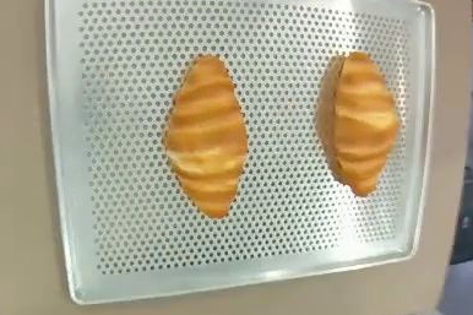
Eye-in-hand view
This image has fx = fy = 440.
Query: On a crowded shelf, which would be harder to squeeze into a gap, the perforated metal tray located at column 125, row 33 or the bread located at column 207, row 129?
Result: The perforated metal tray.
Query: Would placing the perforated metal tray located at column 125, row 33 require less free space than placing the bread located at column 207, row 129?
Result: No.
